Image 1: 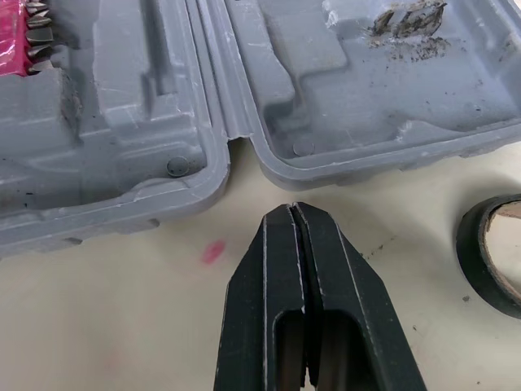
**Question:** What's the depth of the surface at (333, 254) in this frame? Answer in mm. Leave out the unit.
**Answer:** 68

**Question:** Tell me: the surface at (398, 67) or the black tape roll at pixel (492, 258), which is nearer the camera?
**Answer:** black tape roll at pixel (492, 258)

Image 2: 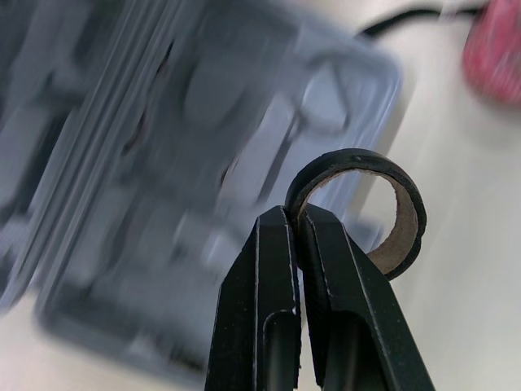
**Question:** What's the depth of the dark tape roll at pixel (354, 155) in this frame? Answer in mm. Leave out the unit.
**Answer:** 79

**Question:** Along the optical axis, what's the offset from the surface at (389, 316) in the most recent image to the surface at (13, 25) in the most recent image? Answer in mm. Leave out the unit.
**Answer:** 89

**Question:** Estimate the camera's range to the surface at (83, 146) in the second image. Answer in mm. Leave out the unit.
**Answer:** 146

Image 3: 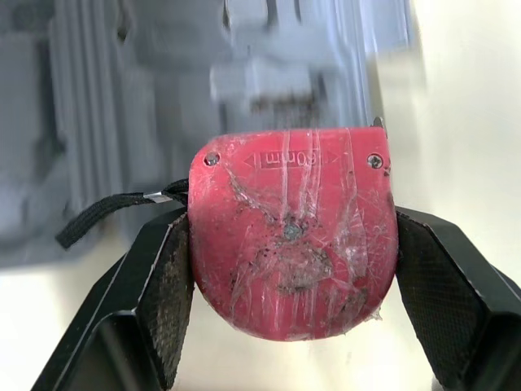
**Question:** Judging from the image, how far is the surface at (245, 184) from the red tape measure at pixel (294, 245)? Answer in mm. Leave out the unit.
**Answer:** 20

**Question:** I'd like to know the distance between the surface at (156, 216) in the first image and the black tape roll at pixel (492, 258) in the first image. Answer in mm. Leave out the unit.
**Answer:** 111

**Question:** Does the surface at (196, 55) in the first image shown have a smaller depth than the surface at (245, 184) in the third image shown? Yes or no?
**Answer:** No

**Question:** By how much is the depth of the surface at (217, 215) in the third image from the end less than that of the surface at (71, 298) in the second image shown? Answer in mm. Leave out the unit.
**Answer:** 47

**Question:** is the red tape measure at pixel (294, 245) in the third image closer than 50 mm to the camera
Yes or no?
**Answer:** No

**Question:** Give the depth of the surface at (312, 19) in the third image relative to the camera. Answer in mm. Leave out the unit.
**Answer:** 143

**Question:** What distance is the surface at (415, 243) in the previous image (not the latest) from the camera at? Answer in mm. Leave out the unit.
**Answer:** 84

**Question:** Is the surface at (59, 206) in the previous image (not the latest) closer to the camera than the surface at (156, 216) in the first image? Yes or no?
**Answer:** No

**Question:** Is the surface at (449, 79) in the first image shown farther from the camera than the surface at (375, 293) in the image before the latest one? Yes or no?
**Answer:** Yes

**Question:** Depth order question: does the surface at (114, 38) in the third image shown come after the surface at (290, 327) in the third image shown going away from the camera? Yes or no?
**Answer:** Yes

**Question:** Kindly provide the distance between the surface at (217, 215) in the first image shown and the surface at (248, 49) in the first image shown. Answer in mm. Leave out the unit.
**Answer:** 61

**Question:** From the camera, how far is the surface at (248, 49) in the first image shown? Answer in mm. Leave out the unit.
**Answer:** 115

